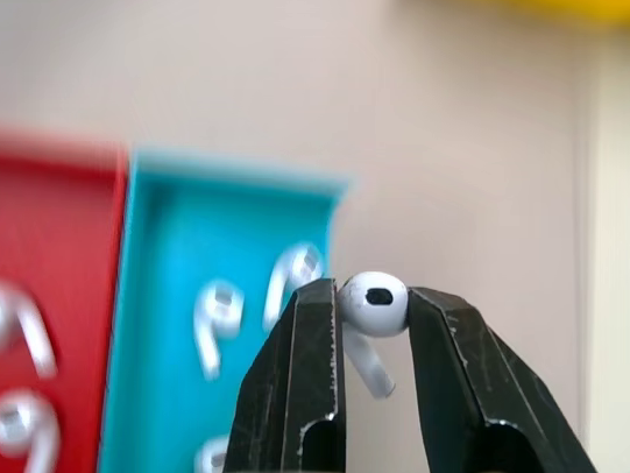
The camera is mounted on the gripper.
est. length of the earbud at (23, 423) - 1.1 inches
viewer distance to the red tray at (49, 196) - 5.9 inches
the earbud at (23, 423) physical width - 0.7 inches
camera depth of the shallow teal tray at (204, 221) - 6.4 inches
